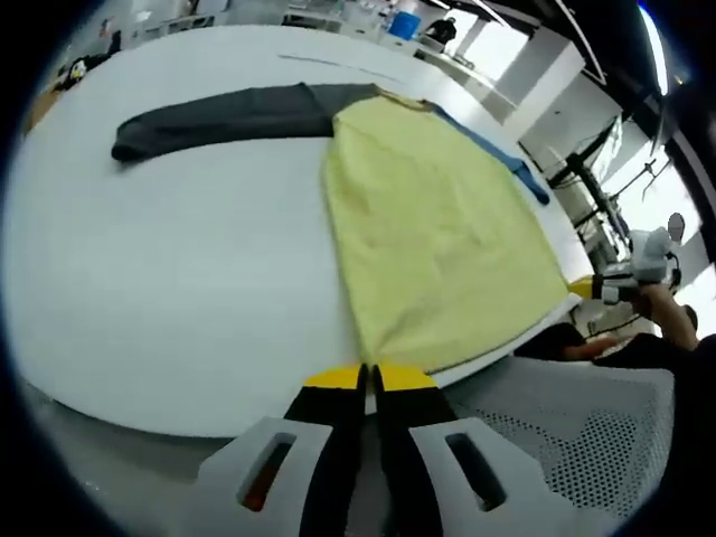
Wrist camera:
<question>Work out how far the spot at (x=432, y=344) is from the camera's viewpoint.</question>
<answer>The spot at (x=432, y=344) sits about 15.0 centimeters away.</answer>
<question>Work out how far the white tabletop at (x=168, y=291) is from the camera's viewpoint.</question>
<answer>The white tabletop at (x=168, y=291) sits about 10.3 centimeters away.</answer>
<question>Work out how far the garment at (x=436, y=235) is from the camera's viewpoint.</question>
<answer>The garment at (x=436, y=235) sits about 19.8 centimeters away.</answer>
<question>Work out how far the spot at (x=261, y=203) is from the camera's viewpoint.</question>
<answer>The spot at (x=261, y=203) sits about 15.5 centimeters away.</answer>
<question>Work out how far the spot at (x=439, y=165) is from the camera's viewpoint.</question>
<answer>The spot at (x=439, y=165) sits about 26.5 centimeters away.</answer>
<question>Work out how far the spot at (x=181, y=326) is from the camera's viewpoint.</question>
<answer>The spot at (x=181, y=326) sits about 9.9 centimeters away.</answer>
